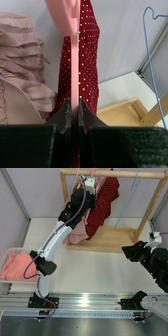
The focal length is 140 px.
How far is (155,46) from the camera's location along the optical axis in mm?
697

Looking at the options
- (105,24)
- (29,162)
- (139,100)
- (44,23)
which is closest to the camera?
(29,162)

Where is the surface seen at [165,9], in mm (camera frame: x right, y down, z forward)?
(320, -294, 555)

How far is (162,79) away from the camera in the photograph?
74.1 centimetres

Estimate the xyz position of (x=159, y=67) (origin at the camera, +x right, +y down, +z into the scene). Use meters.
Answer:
(0.395, -0.087, 0.733)

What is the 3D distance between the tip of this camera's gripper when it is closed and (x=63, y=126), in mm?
76

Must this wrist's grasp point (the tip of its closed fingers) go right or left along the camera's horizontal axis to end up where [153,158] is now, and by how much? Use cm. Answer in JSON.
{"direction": "right", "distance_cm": 2.5}

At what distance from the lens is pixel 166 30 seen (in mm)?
624

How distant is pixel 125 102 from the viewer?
2.022ft

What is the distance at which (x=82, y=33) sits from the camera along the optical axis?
21.6 cm

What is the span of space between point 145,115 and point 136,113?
0.069 meters

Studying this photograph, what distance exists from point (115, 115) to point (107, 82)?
0.633ft

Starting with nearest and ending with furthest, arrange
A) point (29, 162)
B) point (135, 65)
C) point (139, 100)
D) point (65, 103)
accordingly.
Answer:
point (29, 162) → point (65, 103) → point (139, 100) → point (135, 65)

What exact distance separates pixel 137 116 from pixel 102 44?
353mm

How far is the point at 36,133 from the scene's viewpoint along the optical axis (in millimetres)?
33

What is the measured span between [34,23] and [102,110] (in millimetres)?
416

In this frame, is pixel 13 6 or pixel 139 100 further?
pixel 139 100

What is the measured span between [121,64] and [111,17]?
299 mm

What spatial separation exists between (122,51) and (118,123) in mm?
319

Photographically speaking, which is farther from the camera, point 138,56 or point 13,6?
point 138,56

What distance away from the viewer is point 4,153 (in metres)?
0.029

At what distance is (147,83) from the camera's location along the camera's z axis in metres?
0.787

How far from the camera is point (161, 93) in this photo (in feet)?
2.443

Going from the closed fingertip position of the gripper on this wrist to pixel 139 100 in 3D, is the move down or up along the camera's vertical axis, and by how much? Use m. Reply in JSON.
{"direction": "down", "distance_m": 0.056}

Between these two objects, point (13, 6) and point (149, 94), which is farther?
point (149, 94)

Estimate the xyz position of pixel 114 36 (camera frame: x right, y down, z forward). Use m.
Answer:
(0.115, -0.182, 0.528)

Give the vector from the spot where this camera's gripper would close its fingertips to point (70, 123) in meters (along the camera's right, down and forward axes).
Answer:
(0.001, 0.005, -0.066)
